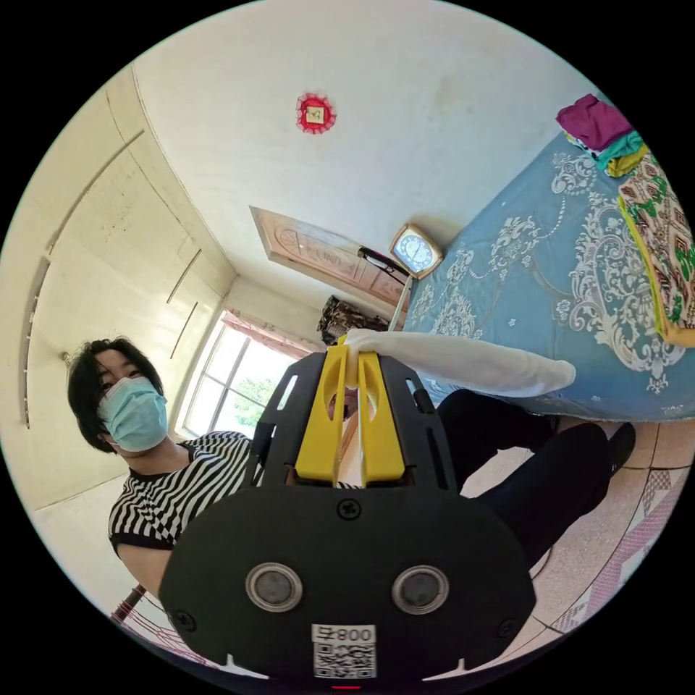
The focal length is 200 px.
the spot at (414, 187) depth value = 99.4 cm
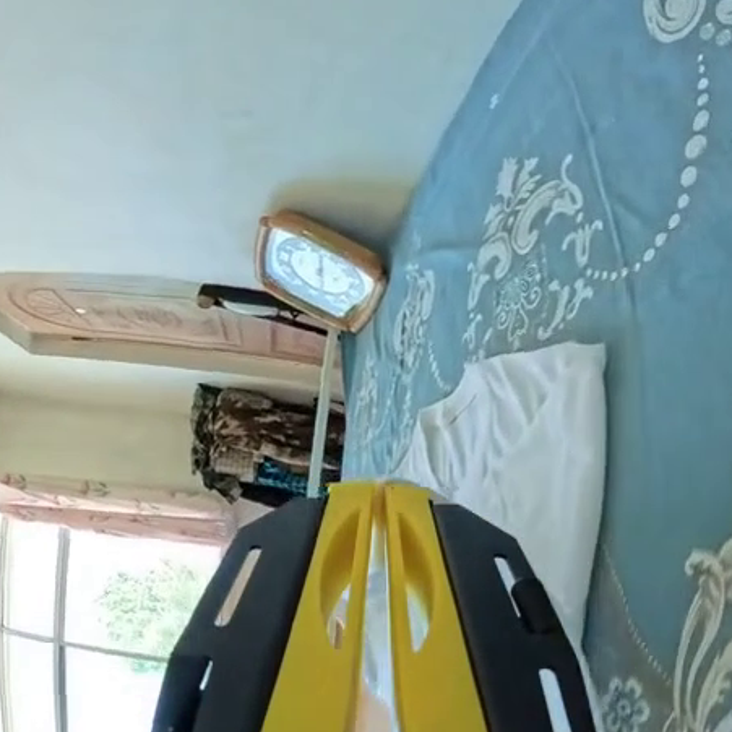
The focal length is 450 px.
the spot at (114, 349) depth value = 260.3 cm
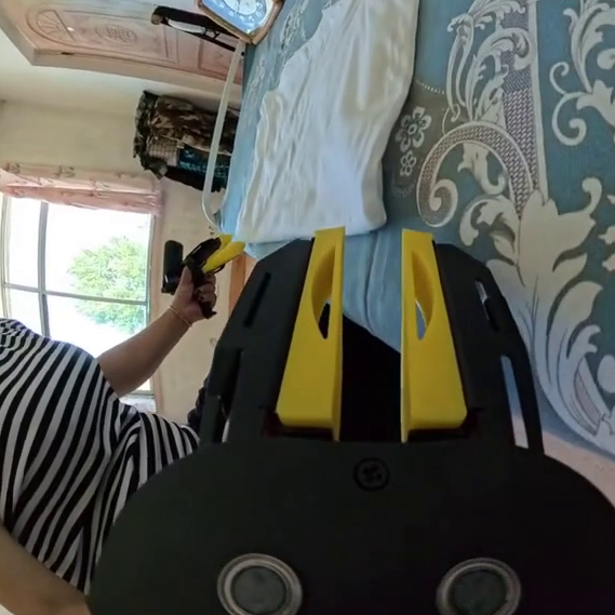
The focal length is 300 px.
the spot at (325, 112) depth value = 36.1 cm
